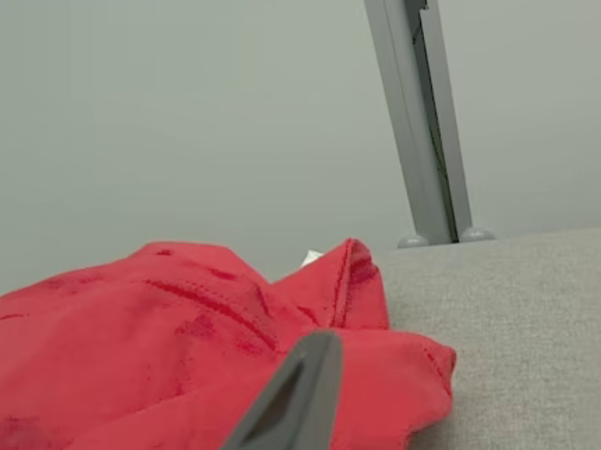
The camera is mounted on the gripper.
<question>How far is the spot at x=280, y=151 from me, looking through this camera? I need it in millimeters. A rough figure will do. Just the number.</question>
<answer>735</answer>
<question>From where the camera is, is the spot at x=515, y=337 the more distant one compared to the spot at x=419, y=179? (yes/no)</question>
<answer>no</answer>
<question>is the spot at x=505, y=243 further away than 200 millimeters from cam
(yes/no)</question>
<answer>yes</answer>
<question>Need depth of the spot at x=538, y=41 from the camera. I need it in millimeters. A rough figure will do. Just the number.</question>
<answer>610</answer>
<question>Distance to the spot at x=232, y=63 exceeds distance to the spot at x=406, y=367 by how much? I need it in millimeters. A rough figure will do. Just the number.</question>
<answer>484</answer>
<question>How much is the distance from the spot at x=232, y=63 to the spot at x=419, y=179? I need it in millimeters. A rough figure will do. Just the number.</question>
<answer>208</answer>
